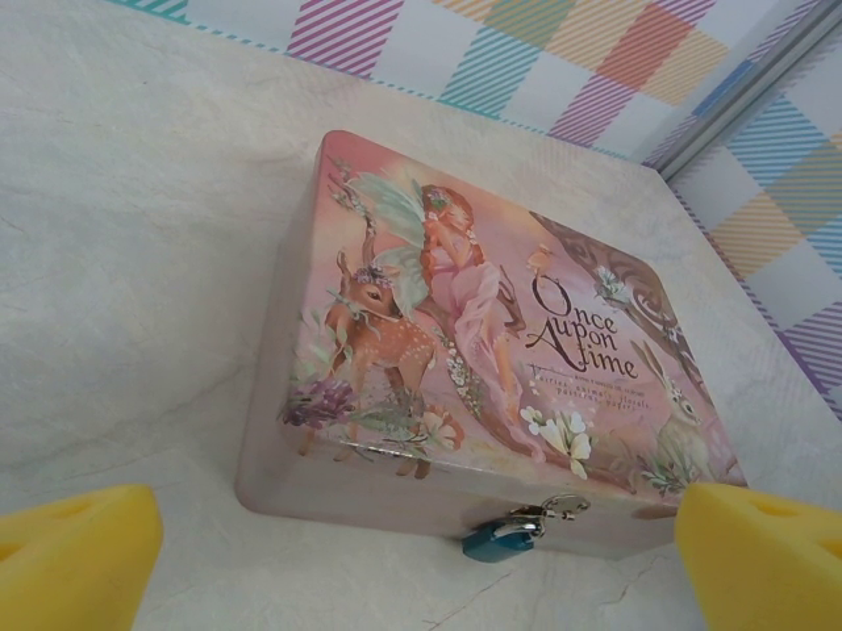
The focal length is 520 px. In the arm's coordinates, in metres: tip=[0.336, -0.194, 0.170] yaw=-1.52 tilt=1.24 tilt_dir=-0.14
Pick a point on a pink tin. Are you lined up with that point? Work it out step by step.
Pink tin: pixel (446, 329)
Spot straight below the gripper: below the image
Error right in the image: about 0.048 m
Error up in the image: about 0.110 m
Image right, in the arm's axes = (cos(yaw), sin(yaw)) = (cos(-1.52), sin(-1.52)) = (0.051, -0.999)
Image up, in the arm's axes = (-sin(yaw), cos(yaw)) = (0.999, 0.051)
Move = error right * image right + error up * image up = 0.048 * (0.051, -0.999) + 0.110 * (0.999, 0.051) = (0.112, -0.042) m
Goal = tip + move = (0.336, -0.194) + (0.112, -0.042) = (0.448, -0.236) m
Distance to move = sqrt(0.112^2 + (-0.042)^2) = 0.120 m
Lined up (within 0.02 m)? 0.120 >= 0.02, so no
